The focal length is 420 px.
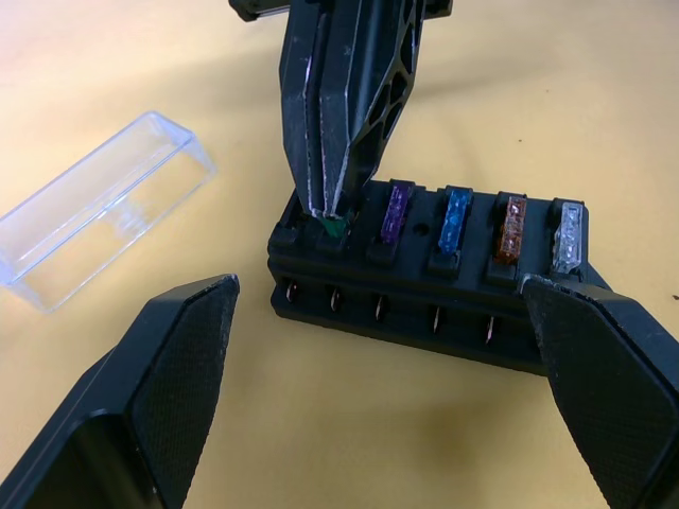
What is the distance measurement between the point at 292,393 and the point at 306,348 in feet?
0.05

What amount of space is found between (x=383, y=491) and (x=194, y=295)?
0.07 meters

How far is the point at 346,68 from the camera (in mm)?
92

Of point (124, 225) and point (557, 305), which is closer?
point (557, 305)

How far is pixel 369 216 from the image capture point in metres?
0.13

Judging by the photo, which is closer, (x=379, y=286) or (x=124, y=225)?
(x=379, y=286)

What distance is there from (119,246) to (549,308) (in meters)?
0.16

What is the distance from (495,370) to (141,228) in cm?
14.5

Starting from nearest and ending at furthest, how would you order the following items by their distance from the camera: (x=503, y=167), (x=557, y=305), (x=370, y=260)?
1. (x=557, y=305)
2. (x=370, y=260)
3. (x=503, y=167)

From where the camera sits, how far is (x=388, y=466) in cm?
11.3

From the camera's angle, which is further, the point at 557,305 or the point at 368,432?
the point at 368,432

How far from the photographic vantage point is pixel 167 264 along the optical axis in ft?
0.53

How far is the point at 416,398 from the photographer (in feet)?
0.41

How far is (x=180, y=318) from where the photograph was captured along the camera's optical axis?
0.07m

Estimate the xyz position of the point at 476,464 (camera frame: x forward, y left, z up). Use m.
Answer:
(0.108, -0.036, -0.055)

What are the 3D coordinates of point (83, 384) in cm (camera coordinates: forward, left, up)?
(6.0, 3.7, -1.9)

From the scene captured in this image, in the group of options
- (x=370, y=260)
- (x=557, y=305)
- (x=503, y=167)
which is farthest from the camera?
(x=503, y=167)

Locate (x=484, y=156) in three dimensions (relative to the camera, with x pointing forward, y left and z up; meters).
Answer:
(0.173, -0.060, 0.041)

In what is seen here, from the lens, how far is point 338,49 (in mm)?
93

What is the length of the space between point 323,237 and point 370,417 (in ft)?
0.18

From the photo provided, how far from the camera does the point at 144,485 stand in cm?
6.2

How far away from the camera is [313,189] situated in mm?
107

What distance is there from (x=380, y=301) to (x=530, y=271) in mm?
43
